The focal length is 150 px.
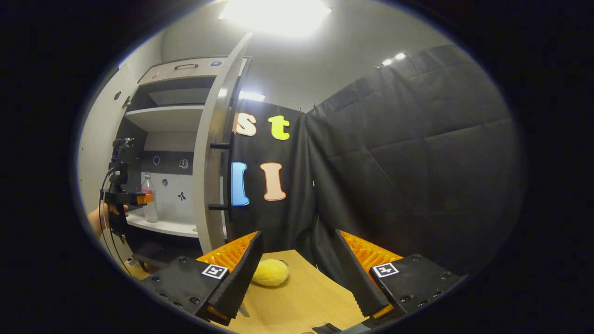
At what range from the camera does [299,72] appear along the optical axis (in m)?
1.613

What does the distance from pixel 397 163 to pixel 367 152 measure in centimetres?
19.7

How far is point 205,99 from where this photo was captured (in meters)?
0.538

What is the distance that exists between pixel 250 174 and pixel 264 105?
704 millimetres

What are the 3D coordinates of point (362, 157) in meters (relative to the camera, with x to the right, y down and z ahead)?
(0.366, -0.076, 0.765)

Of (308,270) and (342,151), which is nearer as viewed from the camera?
(308,270)

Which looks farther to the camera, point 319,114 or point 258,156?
point 319,114

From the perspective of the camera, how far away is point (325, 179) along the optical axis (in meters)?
1.025

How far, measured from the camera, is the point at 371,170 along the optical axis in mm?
706

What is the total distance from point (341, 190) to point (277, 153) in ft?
1.847

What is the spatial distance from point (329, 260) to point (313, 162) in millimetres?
849

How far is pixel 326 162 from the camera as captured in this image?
105.3 centimetres

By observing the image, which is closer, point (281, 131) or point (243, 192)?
point (243, 192)

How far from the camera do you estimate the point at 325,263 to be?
32.07 inches

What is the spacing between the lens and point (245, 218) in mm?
869

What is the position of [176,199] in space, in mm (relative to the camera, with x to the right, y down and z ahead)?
(-597, 166, 537)

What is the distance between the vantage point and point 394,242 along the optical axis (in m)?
0.526
